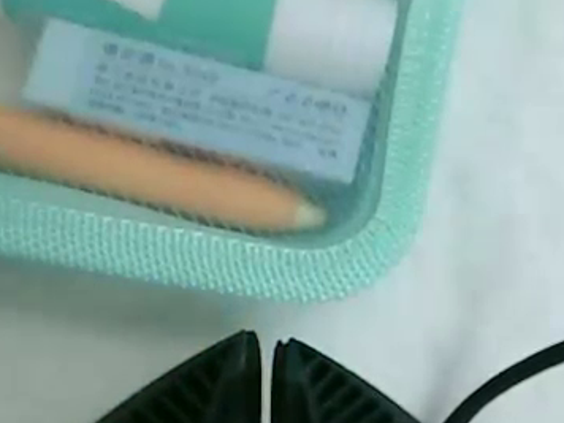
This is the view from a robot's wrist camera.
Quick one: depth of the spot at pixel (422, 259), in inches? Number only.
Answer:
7.3
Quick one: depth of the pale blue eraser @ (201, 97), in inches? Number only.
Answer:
6.6
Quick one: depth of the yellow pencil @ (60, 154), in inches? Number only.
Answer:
6.4
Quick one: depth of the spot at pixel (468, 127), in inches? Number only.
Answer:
7.7
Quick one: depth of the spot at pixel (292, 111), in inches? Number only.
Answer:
6.7
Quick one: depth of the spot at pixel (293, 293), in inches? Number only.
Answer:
5.8
